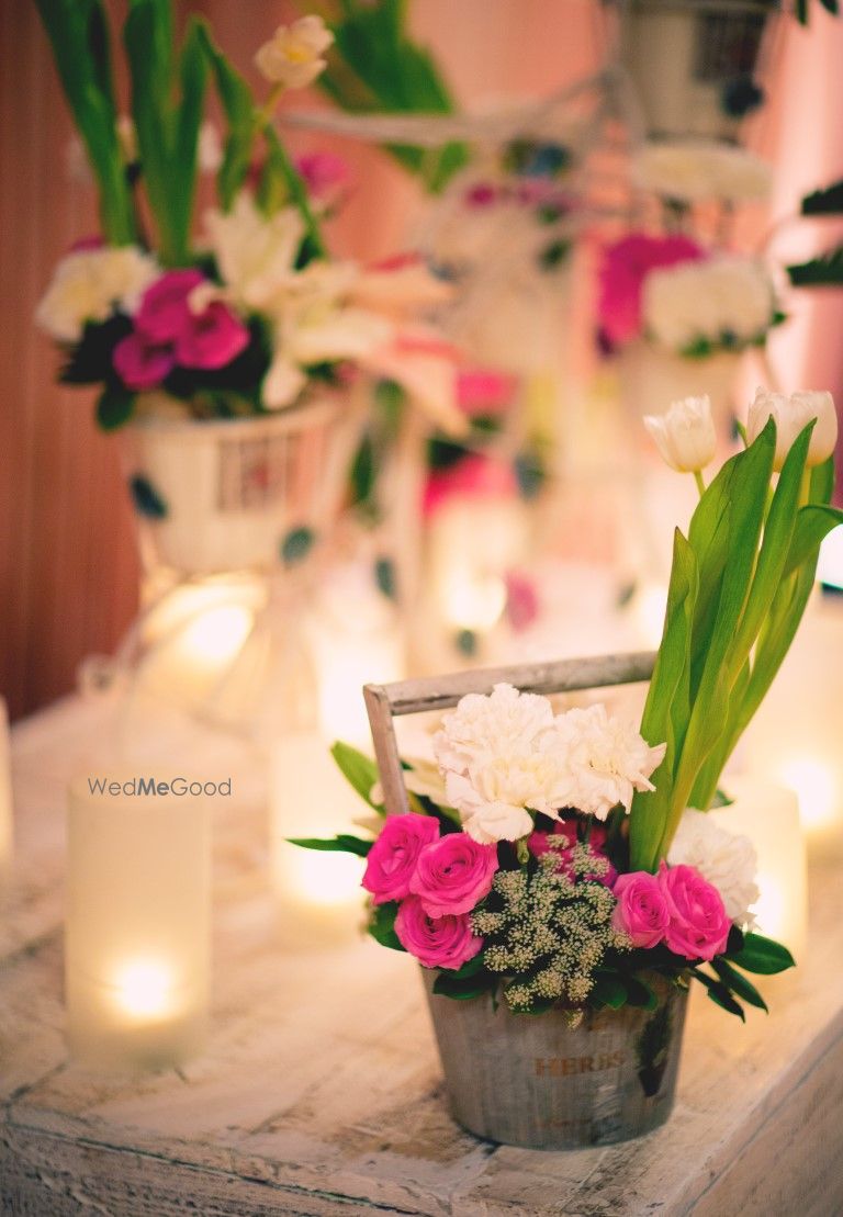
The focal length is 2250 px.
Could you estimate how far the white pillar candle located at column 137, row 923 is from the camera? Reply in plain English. From the lens, the white pillar candle located at column 137, row 923 is about 1186 mm away.
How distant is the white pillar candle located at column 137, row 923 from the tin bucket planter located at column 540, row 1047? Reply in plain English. The estimated distance from the white pillar candle located at column 137, row 923 to the tin bucket planter located at column 540, row 1047 is 233 mm.
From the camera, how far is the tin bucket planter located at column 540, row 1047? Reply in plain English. The tin bucket planter located at column 540, row 1047 lies at roughly 1089 mm from the camera.
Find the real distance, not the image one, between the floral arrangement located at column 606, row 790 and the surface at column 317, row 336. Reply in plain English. The actual distance between the floral arrangement located at column 606, row 790 and the surface at column 317, row 336 is close to 499 mm.
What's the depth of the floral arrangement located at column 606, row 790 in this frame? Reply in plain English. The image puts the floral arrangement located at column 606, row 790 at a depth of 1049 mm.
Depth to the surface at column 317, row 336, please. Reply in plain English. Seen from the camera, the surface at column 317, row 336 lies at a depth of 1447 mm.
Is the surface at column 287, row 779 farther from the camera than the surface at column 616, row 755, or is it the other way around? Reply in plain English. Looking at the surface at column 287, row 779 and the surface at column 616, row 755, the one further back is the surface at column 287, row 779.
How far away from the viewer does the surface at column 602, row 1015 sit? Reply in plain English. From where the picture was taken, the surface at column 602, row 1015 is about 1088 mm away.
